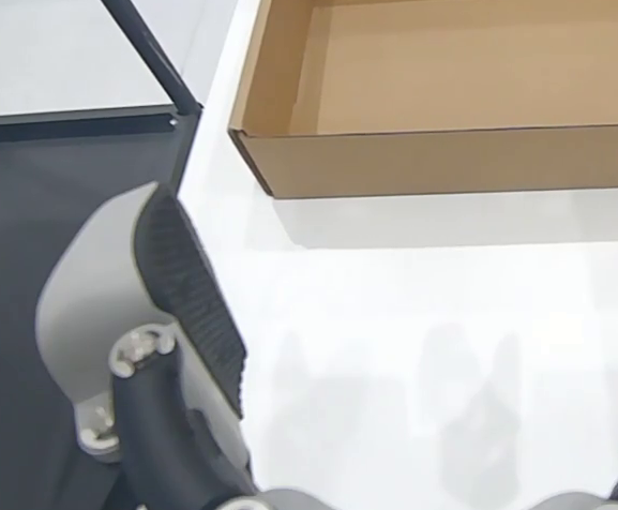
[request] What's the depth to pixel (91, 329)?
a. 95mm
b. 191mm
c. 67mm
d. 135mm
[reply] a
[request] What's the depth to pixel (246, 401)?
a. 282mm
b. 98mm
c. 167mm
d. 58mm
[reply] a
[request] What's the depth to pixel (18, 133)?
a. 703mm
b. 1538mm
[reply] a
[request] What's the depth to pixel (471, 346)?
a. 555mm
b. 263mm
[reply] b
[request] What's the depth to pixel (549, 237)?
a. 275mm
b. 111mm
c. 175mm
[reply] a
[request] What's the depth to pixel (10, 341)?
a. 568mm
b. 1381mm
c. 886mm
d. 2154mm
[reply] a
